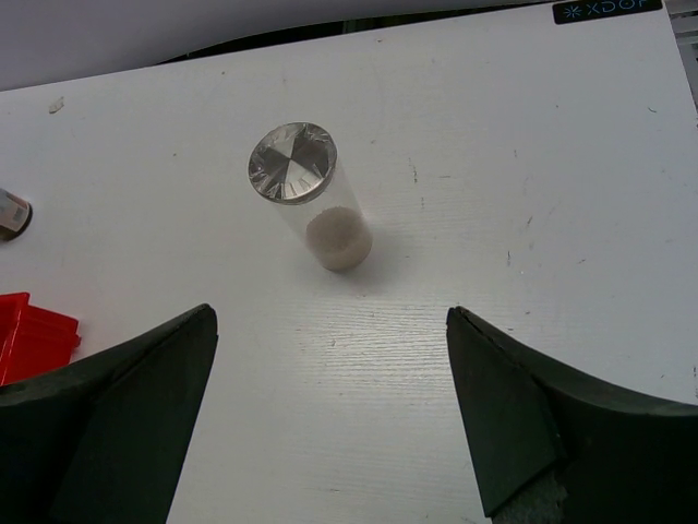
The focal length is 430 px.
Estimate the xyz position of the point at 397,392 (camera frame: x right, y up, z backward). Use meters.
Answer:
(0.043, -0.112, -0.386)

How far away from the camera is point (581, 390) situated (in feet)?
0.254

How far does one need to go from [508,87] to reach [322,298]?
0.313m

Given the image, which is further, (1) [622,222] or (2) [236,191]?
(2) [236,191]

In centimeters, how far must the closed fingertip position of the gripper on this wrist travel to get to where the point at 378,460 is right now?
26.8

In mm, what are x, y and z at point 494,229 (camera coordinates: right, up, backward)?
(143, 38, -419)

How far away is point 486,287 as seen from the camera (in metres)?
0.400

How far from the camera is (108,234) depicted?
1.757 ft

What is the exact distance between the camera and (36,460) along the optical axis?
0.064 metres

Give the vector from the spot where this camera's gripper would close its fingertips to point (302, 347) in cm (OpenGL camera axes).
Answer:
(-4.0, -6.2, -27.3)

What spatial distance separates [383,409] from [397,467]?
4.9 cm

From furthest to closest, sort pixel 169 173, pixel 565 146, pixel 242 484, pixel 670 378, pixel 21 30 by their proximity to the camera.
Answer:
pixel 21 30 > pixel 169 173 > pixel 565 146 > pixel 242 484 > pixel 670 378

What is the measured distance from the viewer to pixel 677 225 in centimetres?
38.0

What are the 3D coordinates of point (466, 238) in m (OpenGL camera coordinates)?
(0.116, 0.030, -0.423)

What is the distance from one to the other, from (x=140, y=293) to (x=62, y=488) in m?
0.464

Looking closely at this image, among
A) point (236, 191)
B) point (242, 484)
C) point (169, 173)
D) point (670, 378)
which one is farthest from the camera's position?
point (169, 173)

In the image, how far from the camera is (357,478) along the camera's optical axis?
1.207ft

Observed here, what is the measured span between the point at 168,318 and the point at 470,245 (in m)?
0.333

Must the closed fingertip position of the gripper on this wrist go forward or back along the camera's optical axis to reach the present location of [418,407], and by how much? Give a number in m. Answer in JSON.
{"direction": "forward", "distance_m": 0.228}

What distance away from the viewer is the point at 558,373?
87mm

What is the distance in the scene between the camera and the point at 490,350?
10.5cm

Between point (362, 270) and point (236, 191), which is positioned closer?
point (362, 270)

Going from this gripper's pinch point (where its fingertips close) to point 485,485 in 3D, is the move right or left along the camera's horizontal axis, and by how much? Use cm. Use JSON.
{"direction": "right", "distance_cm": 4.1}

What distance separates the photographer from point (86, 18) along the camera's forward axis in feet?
1.964

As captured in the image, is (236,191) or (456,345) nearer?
(456,345)

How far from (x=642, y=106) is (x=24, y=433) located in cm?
53.9

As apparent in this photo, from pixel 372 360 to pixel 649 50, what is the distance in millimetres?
439
